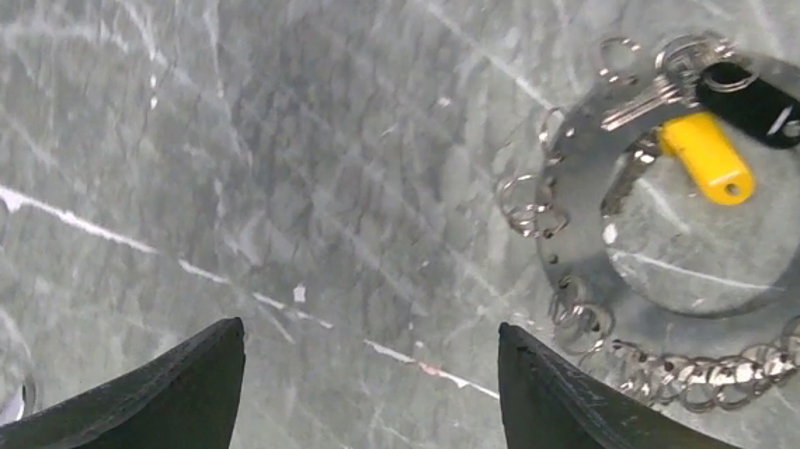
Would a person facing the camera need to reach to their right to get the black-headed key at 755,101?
no
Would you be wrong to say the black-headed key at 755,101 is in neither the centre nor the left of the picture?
no
